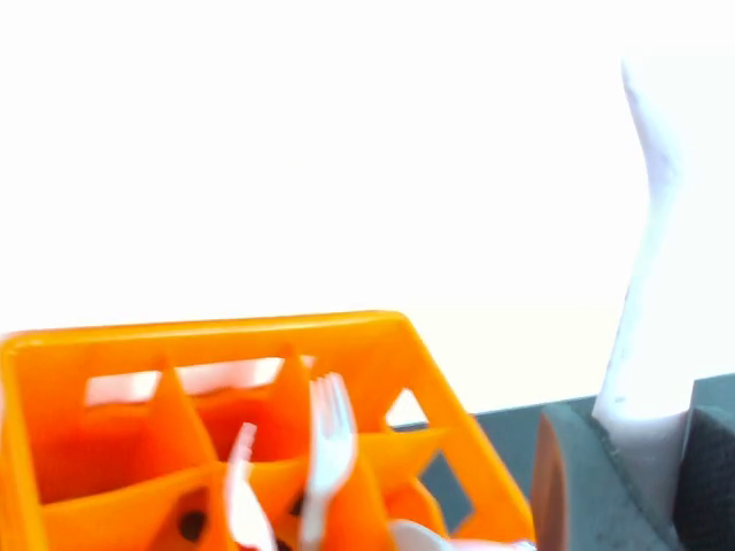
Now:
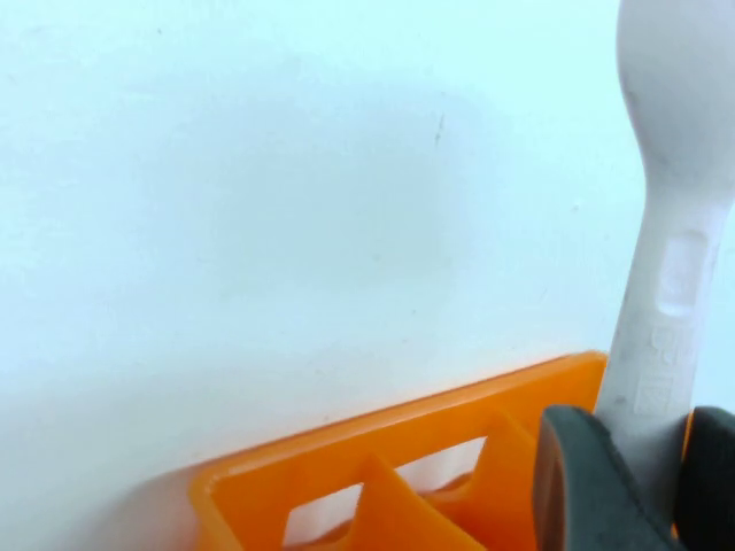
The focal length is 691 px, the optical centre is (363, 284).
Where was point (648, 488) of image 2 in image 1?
on the gripper
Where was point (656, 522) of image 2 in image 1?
on the gripper
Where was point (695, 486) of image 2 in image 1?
on the gripper
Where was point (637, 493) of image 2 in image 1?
on the gripper
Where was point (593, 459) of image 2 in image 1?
on the gripper
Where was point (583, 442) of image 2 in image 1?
on the gripper
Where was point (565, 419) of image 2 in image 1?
on the gripper
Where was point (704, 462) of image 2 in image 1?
on the gripper
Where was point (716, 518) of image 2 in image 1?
on the gripper
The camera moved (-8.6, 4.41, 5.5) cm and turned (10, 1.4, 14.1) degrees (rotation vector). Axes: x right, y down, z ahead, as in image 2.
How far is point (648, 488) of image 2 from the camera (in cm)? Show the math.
Match in image 1: it moves with the camera, so can't triangulate
Depth by eye ~ 11.1 cm
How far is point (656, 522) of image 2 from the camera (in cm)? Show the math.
Match in image 1: it moves with the camera, so can't triangulate
Depth by eye ~ 8.0 cm
